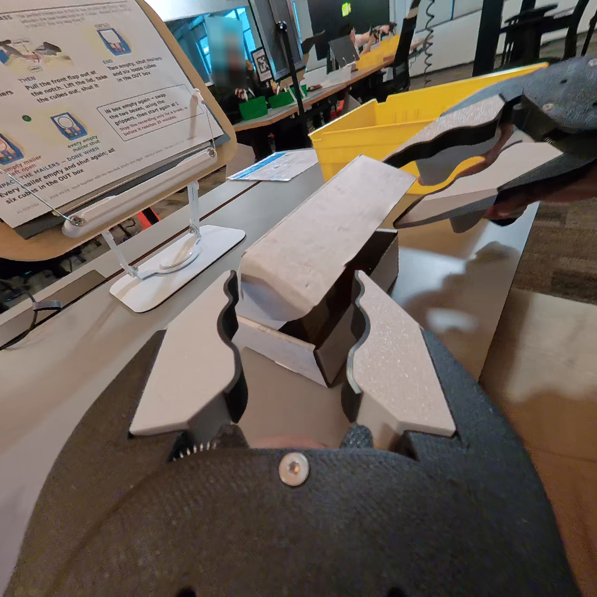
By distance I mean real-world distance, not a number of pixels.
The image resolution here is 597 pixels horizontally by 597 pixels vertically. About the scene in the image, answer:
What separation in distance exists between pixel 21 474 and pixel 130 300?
0.750ft

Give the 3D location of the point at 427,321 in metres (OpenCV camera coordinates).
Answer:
(0.115, 0.021, 0.224)

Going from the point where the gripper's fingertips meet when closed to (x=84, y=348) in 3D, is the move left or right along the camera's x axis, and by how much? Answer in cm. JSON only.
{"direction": "left", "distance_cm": 28.9}

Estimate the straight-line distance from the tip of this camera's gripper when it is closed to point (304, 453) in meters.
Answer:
0.110

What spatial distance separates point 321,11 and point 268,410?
7276 millimetres

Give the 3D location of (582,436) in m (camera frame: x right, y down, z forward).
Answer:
(0.215, 0.104, 0.190)

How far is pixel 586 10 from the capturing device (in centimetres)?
356.9

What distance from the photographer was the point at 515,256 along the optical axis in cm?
24.9

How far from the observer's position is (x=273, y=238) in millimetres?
145

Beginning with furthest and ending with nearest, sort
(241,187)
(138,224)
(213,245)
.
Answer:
1. (138,224)
2. (241,187)
3. (213,245)

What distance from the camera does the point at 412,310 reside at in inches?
9.33

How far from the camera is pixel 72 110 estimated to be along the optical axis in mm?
275

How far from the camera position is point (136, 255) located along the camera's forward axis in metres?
0.541

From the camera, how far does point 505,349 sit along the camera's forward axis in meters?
0.264

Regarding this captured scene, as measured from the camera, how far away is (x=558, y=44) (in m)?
3.931

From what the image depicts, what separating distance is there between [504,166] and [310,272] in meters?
0.154

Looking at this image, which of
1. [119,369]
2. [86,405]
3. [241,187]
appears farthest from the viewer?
[241,187]

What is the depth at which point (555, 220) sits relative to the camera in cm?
129.2

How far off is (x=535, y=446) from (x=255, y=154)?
9.378ft

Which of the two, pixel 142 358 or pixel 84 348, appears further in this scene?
pixel 84 348

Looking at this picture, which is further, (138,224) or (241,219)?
(138,224)

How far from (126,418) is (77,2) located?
1.583ft

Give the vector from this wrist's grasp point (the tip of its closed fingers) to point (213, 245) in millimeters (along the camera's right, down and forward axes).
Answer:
(-158, -84, 311)

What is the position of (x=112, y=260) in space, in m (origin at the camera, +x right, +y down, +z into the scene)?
(-0.415, -0.085, 0.558)

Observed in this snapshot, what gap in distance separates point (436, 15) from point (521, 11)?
16.058 ft

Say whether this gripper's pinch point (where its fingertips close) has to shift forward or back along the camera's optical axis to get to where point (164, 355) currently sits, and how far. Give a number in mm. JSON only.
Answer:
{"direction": "back", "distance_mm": 72}
